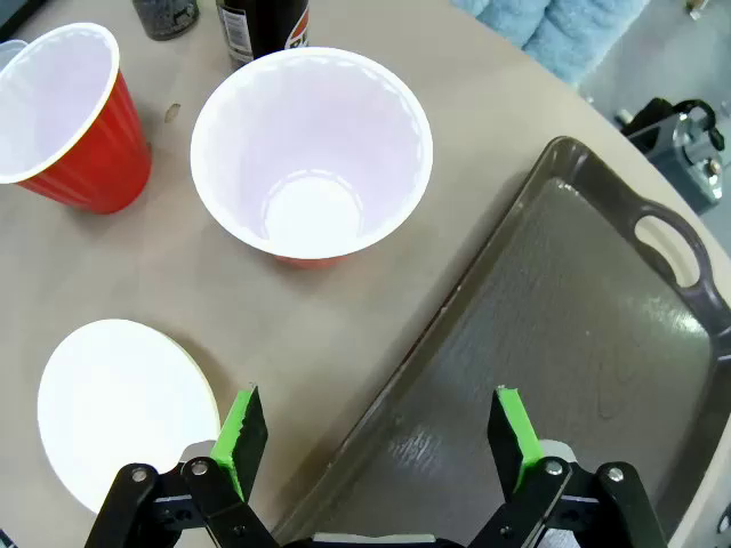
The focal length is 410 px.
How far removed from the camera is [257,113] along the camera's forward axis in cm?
17.6

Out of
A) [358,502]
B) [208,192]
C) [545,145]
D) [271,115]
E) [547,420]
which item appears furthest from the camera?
[545,145]

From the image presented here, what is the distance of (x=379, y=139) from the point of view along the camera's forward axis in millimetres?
192

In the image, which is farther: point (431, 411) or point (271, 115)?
point (431, 411)

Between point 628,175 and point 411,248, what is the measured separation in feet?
0.692

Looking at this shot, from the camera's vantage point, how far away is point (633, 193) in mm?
273

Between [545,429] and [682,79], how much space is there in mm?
2035

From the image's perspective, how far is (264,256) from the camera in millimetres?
249

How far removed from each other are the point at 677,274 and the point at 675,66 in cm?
189.4

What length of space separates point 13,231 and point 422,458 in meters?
0.334

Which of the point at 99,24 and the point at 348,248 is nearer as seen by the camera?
the point at 348,248

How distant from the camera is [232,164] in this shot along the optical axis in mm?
182

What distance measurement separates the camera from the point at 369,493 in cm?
22.8

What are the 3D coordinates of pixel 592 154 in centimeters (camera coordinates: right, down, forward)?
(16.9, -9.6, 26.8)

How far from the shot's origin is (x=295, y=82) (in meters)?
0.169

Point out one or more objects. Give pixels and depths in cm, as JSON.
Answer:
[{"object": "cup", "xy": [311, 150], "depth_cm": 23.1}, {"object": "bowl", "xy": [120, 412], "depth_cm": 18.0}]

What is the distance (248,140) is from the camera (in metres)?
0.188

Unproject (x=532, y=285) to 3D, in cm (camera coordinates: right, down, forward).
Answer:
(11.2, 0.2, 26.3)
